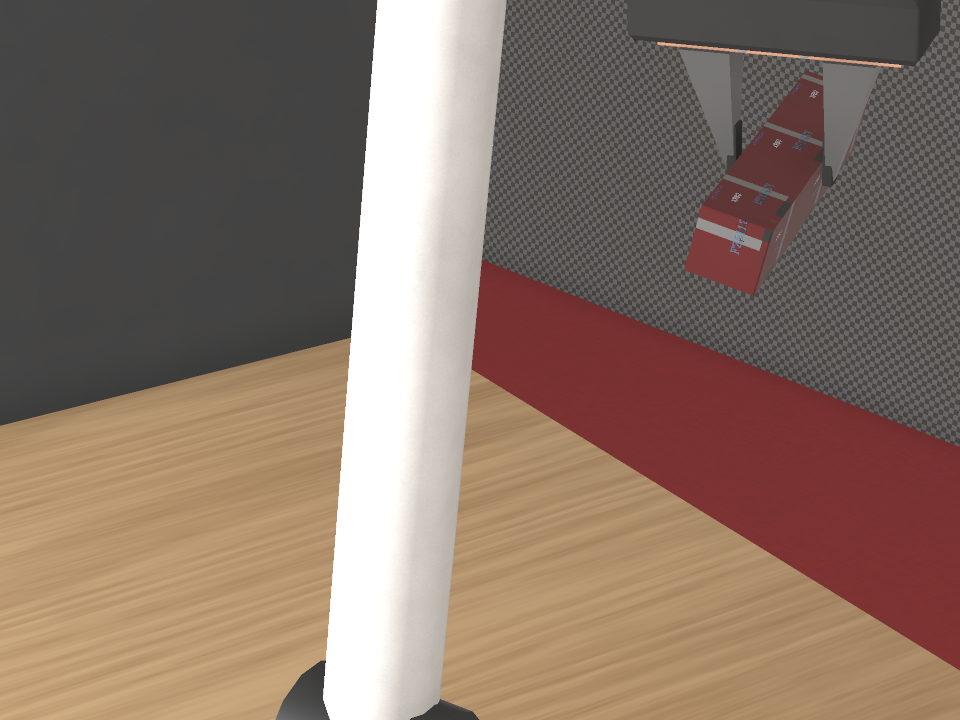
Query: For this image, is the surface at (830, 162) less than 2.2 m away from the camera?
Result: Yes
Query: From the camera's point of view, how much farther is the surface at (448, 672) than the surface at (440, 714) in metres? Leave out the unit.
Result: 0.27
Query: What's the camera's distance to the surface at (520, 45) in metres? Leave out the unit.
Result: 4.08
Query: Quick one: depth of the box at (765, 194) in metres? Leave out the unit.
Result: 1.36
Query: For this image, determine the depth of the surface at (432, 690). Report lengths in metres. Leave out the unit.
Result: 1.18
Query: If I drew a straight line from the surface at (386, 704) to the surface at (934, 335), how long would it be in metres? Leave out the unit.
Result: 2.62
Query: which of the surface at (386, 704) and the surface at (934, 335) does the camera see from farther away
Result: surface at (934, 335)
